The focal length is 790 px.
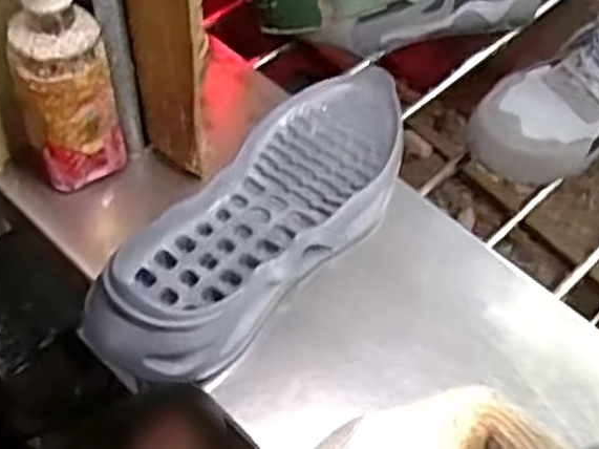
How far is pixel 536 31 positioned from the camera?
39.24 inches

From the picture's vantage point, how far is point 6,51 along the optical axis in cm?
54.1

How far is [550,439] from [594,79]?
0.445 m

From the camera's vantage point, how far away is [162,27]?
54.2 centimetres

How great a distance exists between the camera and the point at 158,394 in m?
1.273

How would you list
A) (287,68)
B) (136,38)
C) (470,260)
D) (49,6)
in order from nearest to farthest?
(49,6), (136,38), (470,260), (287,68)

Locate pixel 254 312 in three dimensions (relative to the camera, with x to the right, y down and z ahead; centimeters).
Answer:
(-3.0, 5.9, 53.7)

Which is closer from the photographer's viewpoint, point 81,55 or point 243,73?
point 81,55

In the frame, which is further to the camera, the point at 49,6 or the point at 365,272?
the point at 365,272

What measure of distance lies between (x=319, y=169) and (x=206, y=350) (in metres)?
0.186

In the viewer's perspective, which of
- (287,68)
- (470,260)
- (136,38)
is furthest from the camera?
(287,68)

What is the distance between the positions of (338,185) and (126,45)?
7.47 inches

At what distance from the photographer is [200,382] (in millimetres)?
526

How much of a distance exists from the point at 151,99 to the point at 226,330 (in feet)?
0.627

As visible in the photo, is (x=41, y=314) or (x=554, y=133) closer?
(x=554, y=133)

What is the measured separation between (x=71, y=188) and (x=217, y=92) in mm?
173

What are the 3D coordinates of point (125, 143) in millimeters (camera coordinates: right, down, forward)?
(-135, -63, 621)

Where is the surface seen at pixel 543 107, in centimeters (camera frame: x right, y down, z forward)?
(20.4, -9.7, 65.7)

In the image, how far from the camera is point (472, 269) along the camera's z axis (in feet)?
2.025

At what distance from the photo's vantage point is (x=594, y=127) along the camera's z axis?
65.6 cm

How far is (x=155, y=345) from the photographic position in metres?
0.502

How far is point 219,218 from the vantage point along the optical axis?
0.581 m

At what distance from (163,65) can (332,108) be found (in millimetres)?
162
